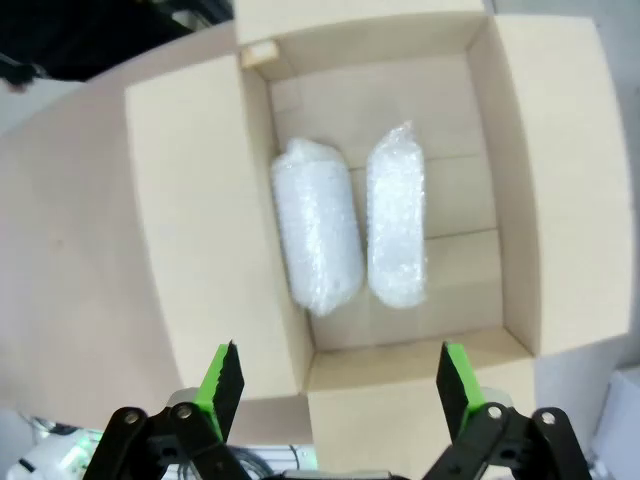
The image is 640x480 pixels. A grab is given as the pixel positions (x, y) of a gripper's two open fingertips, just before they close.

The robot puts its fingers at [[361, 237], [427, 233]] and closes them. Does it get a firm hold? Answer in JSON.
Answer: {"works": true}

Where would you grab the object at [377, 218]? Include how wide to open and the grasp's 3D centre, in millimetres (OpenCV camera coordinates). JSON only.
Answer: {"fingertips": [[358, 214], [430, 213]], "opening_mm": 75, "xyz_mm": [76, -35, 365]}

